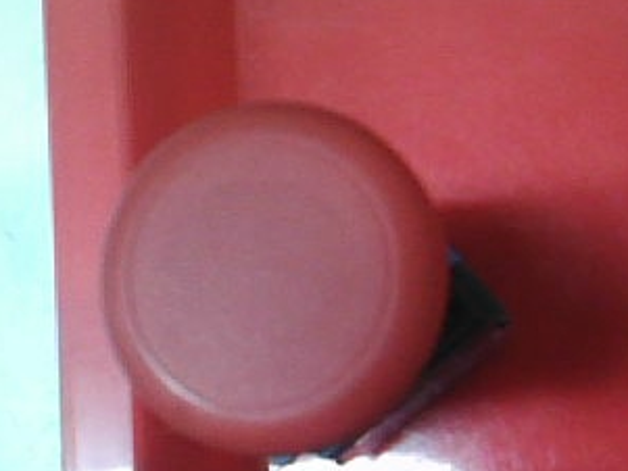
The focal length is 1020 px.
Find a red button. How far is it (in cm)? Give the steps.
Pixel: (278, 255)
Edge pixels: (277, 105), (277, 451)
Apparent size = 451 - 105 = 346 px
Actual size ~ 3.8 cm
Depth = focal length * actual size / apparent size = 1020 * 3.8 / 346 = 11.2 cm
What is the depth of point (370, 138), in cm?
11.1
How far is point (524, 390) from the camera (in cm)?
17.9
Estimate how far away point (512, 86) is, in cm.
18.3
